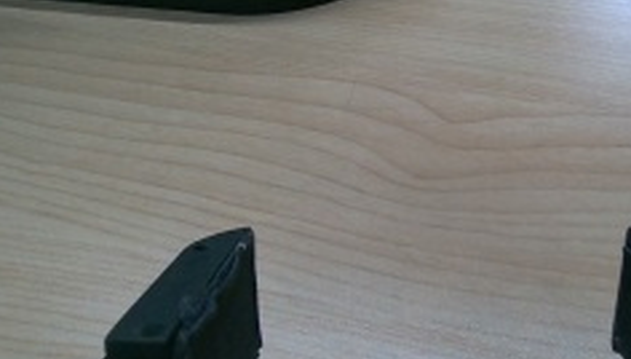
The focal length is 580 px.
- Which is the closer of the two, the spot at column 266, row 194 or the spot at column 605, row 253? Format: JSON
- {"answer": "spot at column 605, row 253"}
- How much depth separates the spot at column 359, row 255 from the spot at column 386, row 73? Use centimetres. Format: JSON
- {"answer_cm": 4.8}
- depth check: the spot at column 386, row 357 vs the spot at column 38, row 279, which is farther
Format: JSON
- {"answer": "spot at column 38, row 279"}
